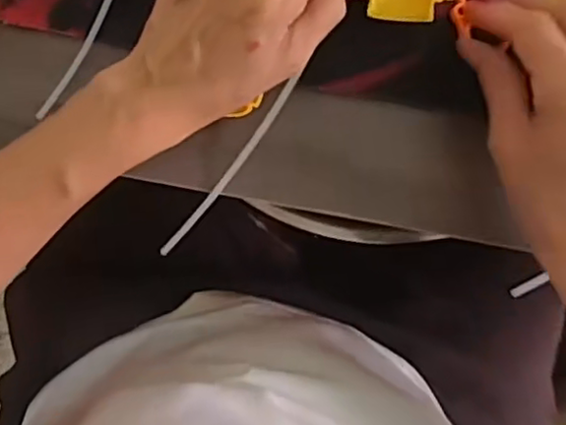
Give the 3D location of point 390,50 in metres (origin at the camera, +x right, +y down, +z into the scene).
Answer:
(0.054, -0.087, 0.348)

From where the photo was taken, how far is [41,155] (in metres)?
0.290

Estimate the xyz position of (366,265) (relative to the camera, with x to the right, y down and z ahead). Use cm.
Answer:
(5.8, 3.6, 52.9)

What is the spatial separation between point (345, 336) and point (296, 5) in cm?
24.8

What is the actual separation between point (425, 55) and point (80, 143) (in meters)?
0.189

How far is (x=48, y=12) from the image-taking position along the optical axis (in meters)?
0.330

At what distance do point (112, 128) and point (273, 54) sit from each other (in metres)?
0.083

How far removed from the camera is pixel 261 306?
45.4cm

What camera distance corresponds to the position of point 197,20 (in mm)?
281

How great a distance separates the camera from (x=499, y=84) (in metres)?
0.334

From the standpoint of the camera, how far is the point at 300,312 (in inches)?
18.34

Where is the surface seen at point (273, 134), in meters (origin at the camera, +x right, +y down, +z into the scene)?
(-0.007, -0.042, 0.344)

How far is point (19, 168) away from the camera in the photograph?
11.50 inches

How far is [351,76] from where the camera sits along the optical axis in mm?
349

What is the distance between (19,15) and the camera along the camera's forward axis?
32.9 cm

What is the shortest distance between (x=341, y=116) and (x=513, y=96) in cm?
8.0
